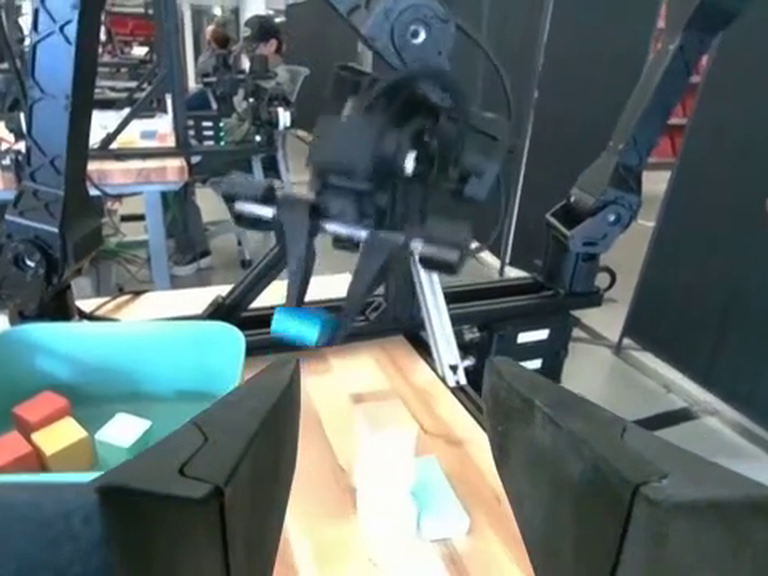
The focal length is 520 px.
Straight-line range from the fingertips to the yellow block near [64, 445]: 13.6 inches.
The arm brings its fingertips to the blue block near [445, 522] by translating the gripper 2.1 inches right, 8.1 inches down and 6.9 inches forward.
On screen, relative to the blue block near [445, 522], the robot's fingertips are higher.
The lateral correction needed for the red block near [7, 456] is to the left.
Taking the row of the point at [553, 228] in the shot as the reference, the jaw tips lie below it.
